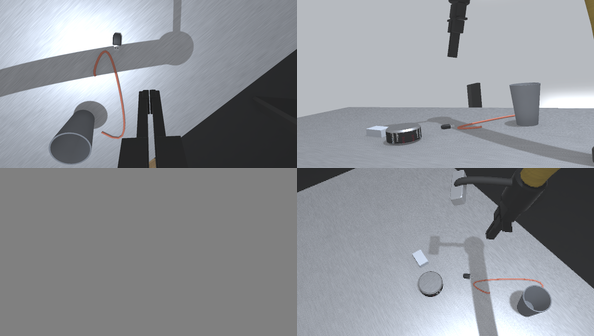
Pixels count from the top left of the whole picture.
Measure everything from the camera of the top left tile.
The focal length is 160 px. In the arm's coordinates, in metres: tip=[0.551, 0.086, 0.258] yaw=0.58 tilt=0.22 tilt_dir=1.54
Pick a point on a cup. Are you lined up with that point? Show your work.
Cup: pixel (73, 143)
Where the gripper would land: (137, 62)
Gap right in the picture ≈ -0.162 m
Gap up in the picture ≈ -0.164 m
Picture right, in the arm's axes = (cos(yaw), sin(yaw)) = (cos(0.58), sin(0.58)) = (0.836, 0.548)
Picture up, in the arm's axes = (-sin(yaw), cos(yaw)) = (-0.548, 0.836)
Move = gap right * picture right + gap up * picture up = -0.162 * (0.836, 0.548) + (-0.164) * (-0.548, 0.836) = (-0.046, -0.226) m
Goal = tip + move = (0.551, 0.086) + (-0.046, -0.226) = (0.505, -0.140) m
Length of the move = sqrt((-0.046)^2 + (-0.226)^2) = 0.231 m
Lined up (within 0.02 m)? 0.231 >= 0.02, so no
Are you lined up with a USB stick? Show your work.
USB stick: pixel (116, 41)
Where the gripper would land: (137, 62)
Gap right in the picture ≈ -0.042 m
Gap up in the picture ≈ 0.053 m
Picture right, in the arm's axes = (cos(yaw), sin(yaw)) = (cos(0.58), sin(0.58)) = (0.836, 0.548)
Picture up, in the arm's axes = (-sin(yaw), cos(yaw)) = (-0.548, 0.836)
Move = gap right * picture right + gap up * picture up = -0.042 * (0.836, 0.548) + 0.053 * (-0.548, 0.836) = (-0.064, 0.021) m
Goal = tip + move = (0.551, 0.086) + (-0.064, 0.021) = (0.487, 0.107) m
Length of the move = sqrt((-0.064)^2 + 0.021^2) = 0.067 m
Lined up (within 0.02 m)? 0.067 >= 0.02, so no
